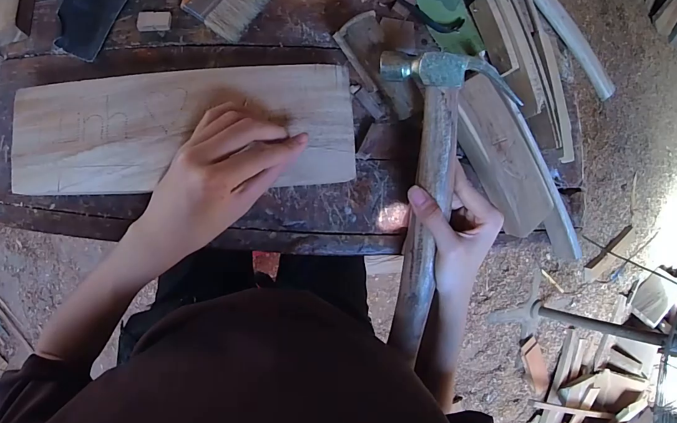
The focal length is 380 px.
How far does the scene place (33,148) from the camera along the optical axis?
0.249 metres

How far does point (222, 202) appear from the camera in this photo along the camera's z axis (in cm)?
24.3

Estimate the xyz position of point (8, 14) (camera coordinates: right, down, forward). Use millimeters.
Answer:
(-327, -195, 238)

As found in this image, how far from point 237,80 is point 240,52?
1.94 inches

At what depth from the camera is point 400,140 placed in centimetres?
36.7

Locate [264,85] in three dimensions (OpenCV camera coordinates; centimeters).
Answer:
(-6.1, -10.7, 30.7)

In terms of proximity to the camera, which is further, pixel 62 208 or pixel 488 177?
pixel 488 177

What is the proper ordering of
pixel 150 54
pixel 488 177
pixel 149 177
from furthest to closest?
pixel 488 177 → pixel 150 54 → pixel 149 177

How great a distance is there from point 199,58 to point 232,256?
1.045 ft

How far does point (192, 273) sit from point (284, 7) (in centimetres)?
39.0

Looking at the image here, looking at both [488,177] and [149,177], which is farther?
[488,177]

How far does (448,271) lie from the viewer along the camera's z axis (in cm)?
31.9

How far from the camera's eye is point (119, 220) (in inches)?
12.12

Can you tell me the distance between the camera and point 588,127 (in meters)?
1.553

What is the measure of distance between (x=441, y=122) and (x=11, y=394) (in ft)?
1.454

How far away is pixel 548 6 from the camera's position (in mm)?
409

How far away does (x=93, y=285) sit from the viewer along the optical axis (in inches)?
10.81

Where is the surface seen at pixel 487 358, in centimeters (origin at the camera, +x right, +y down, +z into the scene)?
(64.1, 61.0, 141.7)

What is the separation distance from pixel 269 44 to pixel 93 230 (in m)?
0.249

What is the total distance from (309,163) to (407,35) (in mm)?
177

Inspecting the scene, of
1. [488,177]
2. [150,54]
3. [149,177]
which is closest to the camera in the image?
[149,177]

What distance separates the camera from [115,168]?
26.8 cm
